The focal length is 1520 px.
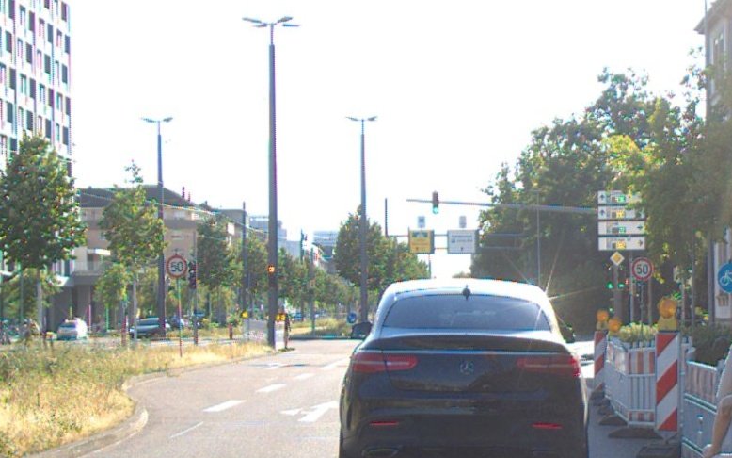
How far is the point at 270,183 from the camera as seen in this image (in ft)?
198

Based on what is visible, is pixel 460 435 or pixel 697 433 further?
pixel 697 433

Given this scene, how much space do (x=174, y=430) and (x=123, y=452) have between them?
313 centimetres

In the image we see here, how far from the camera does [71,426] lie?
1708 cm

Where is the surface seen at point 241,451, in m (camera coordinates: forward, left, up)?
(16.21, 1.31, -2.24)

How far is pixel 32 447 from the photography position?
603 inches

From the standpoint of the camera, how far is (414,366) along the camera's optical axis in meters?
11.3

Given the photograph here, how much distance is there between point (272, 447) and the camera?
16.8 metres

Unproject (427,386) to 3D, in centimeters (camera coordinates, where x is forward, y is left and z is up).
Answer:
(1123, -45, -111)

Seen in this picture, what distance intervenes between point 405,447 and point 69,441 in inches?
231

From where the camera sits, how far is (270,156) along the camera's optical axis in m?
60.6

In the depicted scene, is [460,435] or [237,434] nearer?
[460,435]

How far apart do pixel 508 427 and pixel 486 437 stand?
18 centimetres

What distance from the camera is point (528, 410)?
11158 millimetres

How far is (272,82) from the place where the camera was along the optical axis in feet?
199

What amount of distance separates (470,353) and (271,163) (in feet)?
163

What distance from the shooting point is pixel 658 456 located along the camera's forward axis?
15748 millimetres

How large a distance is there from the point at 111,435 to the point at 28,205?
2060cm

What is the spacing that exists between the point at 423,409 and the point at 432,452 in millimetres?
464

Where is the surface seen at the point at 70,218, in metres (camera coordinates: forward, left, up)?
(37.61, 7.01, 0.23)

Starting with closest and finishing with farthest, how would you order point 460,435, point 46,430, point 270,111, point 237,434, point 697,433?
point 460,435 → point 697,433 → point 46,430 → point 237,434 → point 270,111

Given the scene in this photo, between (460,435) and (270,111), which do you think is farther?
(270,111)

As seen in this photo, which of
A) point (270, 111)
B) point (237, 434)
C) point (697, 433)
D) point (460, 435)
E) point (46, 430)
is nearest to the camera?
point (460, 435)
